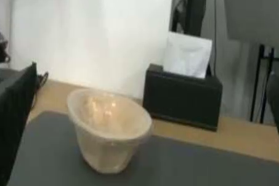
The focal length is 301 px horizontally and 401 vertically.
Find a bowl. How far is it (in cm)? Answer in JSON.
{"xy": [110, 136], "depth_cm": 43.6}
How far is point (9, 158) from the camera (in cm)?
10.8
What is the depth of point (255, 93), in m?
2.735
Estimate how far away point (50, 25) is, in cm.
96.7
